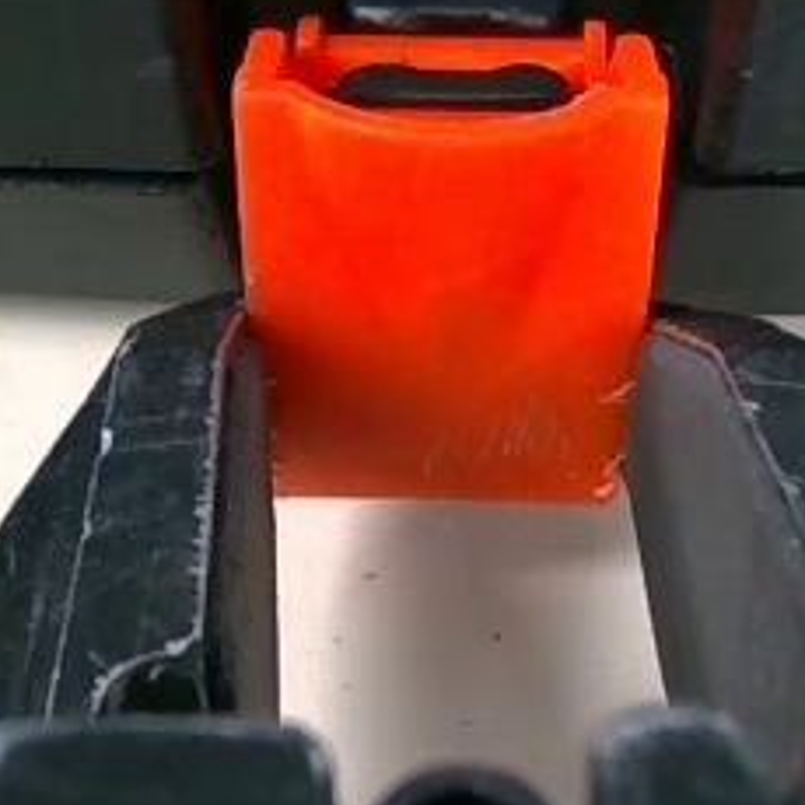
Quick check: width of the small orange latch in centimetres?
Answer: 2.9 centimeters
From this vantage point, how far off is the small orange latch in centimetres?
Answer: 9.4 centimeters
